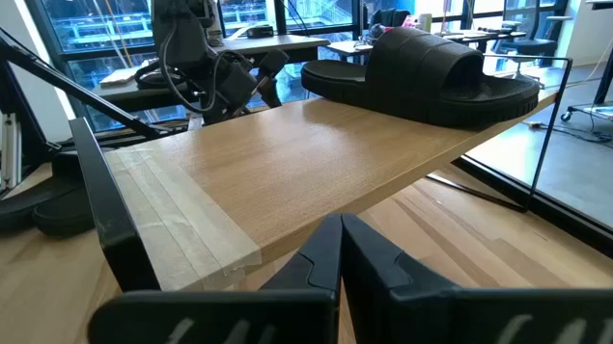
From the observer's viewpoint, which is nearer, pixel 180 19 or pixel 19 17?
pixel 180 19

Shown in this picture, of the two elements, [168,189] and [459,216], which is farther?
[459,216]

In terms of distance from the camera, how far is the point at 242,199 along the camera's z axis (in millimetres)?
182

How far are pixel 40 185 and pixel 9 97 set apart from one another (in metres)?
0.259

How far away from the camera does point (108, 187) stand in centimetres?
13.5

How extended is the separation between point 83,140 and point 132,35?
3477 mm

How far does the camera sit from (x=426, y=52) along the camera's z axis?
0.262 m

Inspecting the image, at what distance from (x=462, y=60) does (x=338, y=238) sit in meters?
0.253

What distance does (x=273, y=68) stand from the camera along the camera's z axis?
1.494ft

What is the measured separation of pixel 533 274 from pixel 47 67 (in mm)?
867

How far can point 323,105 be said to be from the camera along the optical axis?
343 mm

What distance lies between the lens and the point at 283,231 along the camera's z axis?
0.503ft

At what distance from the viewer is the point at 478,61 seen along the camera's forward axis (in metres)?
0.266

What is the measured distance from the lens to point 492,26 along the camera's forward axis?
12.962 ft

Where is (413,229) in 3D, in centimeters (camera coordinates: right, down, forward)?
(12.8, 6.9, 37.1)

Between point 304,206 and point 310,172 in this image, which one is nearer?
point 304,206

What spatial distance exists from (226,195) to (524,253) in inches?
12.50

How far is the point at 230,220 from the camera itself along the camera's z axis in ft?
0.541

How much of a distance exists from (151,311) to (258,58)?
1112mm

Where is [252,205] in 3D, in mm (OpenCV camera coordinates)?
(-30, 19, 176)

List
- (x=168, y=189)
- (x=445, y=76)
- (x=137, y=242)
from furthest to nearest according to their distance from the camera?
(x=445, y=76) > (x=168, y=189) > (x=137, y=242)

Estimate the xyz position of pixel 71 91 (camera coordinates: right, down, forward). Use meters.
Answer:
(-0.487, -0.168, 0.654)

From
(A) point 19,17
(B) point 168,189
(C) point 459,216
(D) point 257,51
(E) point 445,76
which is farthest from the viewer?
(A) point 19,17
